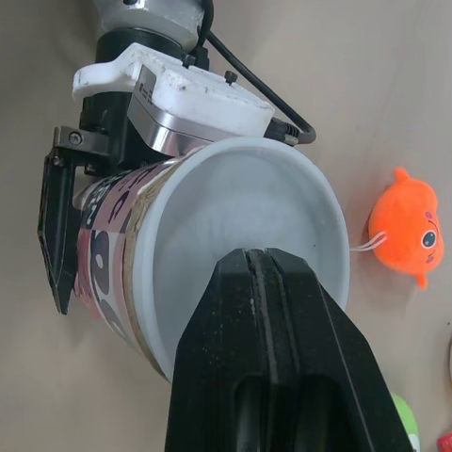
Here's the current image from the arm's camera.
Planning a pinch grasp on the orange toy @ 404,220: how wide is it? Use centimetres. Approximately 6.5 centimetres.
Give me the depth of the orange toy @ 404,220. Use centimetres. Looks like 31.0 centimetres.
